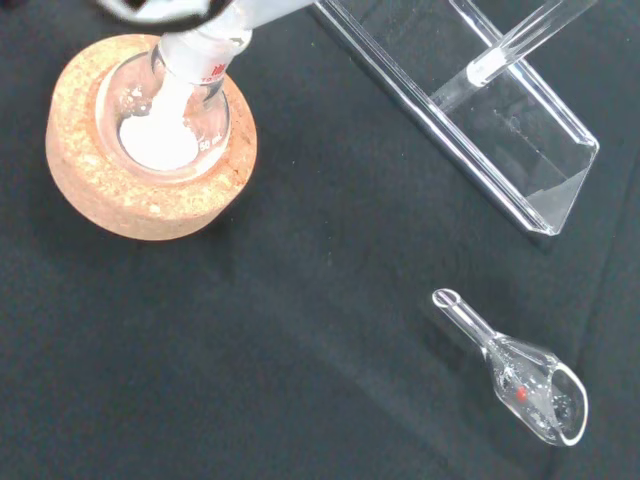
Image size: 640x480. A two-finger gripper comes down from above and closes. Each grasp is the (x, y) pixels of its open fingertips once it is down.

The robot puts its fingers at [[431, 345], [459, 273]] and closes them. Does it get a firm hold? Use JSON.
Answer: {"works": false, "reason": "off_balance"}

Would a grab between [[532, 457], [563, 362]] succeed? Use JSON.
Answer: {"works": true}

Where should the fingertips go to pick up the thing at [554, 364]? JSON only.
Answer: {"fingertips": [[487, 397], [520, 330]]}

